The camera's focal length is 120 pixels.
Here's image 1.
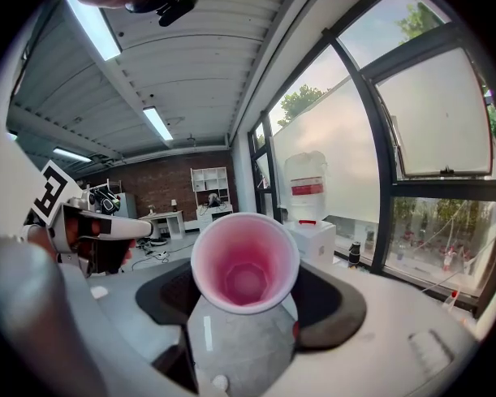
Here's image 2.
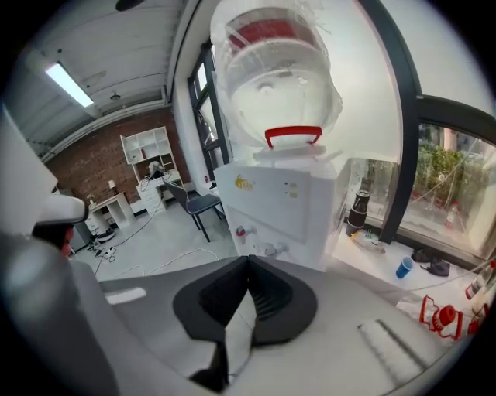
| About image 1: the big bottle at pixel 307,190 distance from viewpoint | 0.7 m |
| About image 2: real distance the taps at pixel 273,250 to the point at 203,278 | 0.2 m |
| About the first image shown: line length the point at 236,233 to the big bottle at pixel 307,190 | 0.7 m |
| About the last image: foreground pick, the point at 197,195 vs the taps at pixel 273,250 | the taps at pixel 273,250 |
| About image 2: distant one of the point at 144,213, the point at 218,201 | the point at 144,213 |
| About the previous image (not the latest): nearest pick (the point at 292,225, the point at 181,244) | the point at 292,225 |
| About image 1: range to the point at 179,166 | 3.5 m |
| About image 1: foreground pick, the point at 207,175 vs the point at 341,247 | the point at 341,247 |
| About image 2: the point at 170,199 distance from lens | 2.8 m |
